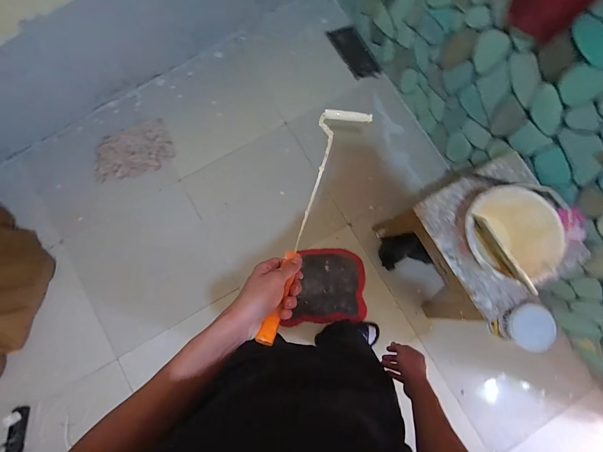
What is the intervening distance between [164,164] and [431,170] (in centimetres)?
134.9

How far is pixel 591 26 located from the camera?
749 millimetres

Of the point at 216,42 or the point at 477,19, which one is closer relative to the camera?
the point at 477,19

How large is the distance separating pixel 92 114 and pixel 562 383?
255.0 cm

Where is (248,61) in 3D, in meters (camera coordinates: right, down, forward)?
(-0.274, -0.862, 1.652)

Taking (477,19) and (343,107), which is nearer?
(477,19)

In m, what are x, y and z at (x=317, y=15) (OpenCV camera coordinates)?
(0.083, -1.075, 1.604)

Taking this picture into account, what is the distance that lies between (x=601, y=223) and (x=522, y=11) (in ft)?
2.346

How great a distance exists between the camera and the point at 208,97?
1627mm

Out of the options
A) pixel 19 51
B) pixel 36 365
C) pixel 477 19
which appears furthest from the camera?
pixel 36 365

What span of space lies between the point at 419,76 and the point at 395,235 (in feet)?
2.340

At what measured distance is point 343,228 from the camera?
60.58 inches

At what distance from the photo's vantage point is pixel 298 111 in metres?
1.679

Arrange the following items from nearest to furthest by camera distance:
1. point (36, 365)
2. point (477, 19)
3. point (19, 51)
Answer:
point (477, 19) → point (19, 51) → point (36, 365)

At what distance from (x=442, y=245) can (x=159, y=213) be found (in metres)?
1.266

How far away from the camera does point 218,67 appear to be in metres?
1.635

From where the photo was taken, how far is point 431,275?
1420 mm

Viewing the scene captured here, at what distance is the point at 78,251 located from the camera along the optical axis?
1.521 meters

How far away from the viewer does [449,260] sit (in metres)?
1.067

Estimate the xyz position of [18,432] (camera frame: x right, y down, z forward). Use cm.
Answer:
(-117.5, 85.8, 133.8)

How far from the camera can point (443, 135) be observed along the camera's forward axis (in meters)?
1.487

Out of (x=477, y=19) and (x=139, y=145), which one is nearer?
(x=477, y=19)

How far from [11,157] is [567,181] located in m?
2.301
